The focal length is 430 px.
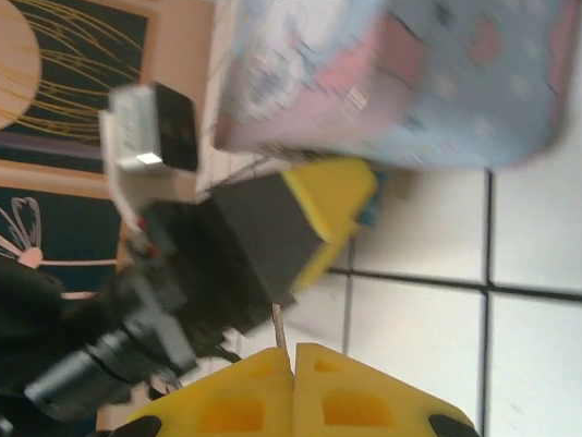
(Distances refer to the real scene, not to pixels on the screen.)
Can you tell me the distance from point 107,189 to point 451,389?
697 millimetres

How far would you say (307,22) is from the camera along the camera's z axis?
15.4 cm

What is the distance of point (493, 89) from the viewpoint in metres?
0.13

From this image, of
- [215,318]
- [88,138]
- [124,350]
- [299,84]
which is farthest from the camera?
[88,138]

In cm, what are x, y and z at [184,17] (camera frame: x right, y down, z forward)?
(-20.5, -38.7, 81.6)

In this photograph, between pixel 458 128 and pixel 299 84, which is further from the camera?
pixel 299 84

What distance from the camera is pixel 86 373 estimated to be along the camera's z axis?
8.07 inches

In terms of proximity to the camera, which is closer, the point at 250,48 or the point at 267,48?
the point at 267,48

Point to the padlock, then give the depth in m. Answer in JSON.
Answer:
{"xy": [371, 211], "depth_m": 0.202}

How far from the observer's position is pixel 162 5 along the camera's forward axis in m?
0.80

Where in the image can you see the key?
(278, 326)

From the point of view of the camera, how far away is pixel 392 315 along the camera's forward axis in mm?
217

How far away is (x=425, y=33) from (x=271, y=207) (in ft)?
0.29

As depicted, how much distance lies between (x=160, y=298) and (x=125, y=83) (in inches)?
27.89

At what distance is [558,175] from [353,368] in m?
0.11

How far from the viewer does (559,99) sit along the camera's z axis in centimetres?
14.5

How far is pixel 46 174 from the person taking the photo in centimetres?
70.9

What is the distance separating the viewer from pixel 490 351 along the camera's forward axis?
162 millimetres

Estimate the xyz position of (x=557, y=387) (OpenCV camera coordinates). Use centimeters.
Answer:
(8.5, 5.4, 13.8)
